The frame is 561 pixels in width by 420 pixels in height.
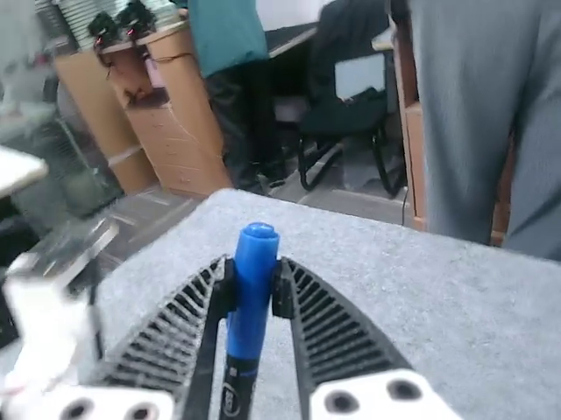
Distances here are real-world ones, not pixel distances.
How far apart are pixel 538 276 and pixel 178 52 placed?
162.3 cm

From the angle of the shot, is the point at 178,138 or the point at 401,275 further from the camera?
the point at 178,138

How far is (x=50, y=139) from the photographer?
2137 mm

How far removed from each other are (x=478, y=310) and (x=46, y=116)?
232.1 centimetres

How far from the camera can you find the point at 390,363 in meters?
0.087

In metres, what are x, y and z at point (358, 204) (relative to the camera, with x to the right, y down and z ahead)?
(0.310, -0.027, 1.714)

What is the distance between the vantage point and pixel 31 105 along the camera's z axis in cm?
203.3

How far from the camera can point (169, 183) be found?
2.271 metres

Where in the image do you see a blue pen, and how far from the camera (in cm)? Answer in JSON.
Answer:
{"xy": [249, 307], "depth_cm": 13.5}

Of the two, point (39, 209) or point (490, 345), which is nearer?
point (490, 345)

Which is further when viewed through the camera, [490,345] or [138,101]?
[138,101]

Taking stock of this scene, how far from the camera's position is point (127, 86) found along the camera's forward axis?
2019mm

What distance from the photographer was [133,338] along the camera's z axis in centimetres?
9.3

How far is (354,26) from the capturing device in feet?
4.836

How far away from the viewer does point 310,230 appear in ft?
1.834

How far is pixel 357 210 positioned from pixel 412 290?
1.262 metres

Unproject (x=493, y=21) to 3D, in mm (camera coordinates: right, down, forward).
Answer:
(298, -274, 572)

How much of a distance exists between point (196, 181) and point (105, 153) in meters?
0.613
